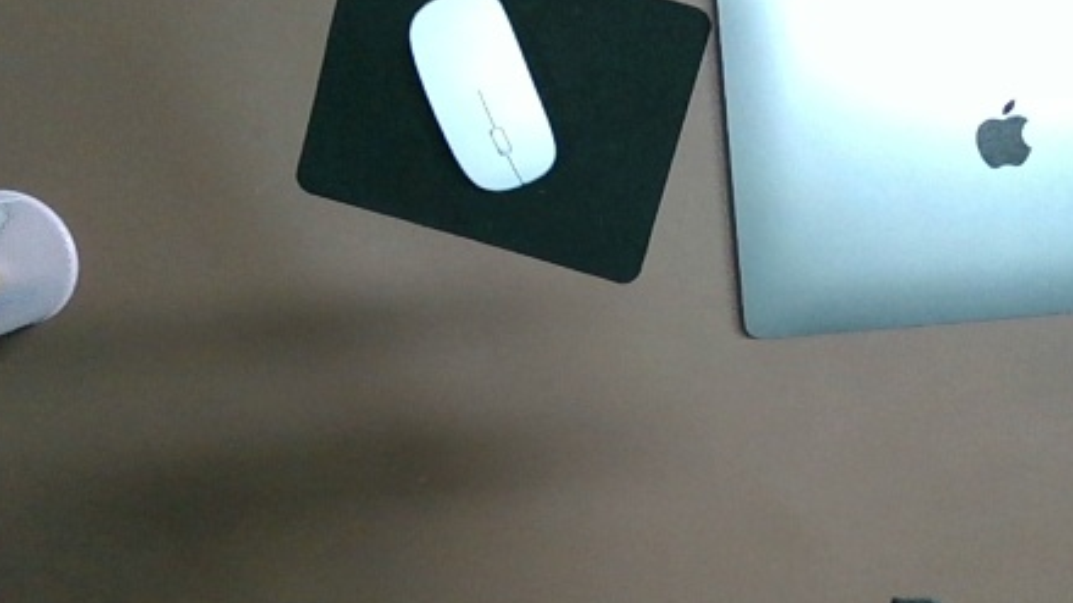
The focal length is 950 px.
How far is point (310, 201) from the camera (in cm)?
54.7
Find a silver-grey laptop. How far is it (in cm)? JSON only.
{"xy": [1005, 128], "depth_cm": 52.6}
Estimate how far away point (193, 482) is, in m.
0.576
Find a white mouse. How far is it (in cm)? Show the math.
Pixel: (469, 62)
Endpoints: (432, 110), (527, 72)
Size in pixels = sqrt((527 - 432)^2 + (110 - 72)^2) = 102 px
True size ≈ 5.6 cm
Depth = focal length * true size / size in pixels = 950 * 5.6 / 102 = 52.2 cm
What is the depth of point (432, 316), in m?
0.557
